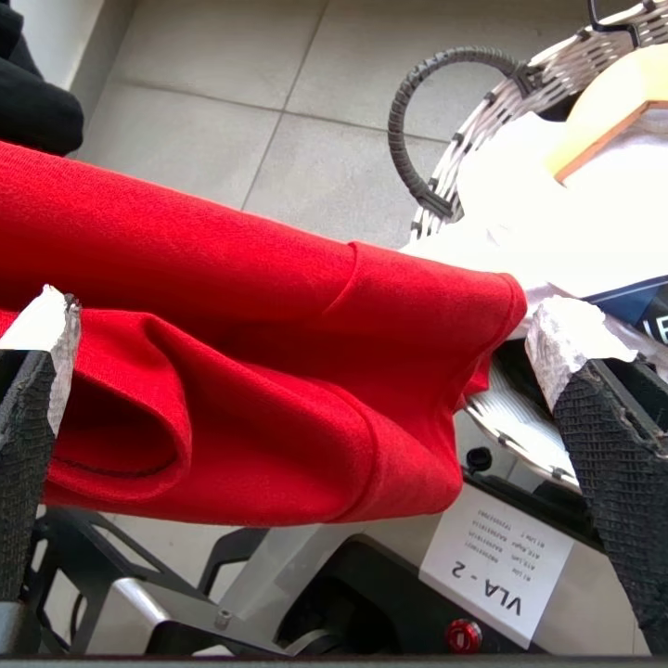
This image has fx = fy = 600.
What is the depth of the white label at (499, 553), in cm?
52.6
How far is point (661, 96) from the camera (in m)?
0.410
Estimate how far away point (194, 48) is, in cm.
134.1
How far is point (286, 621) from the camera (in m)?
0.625
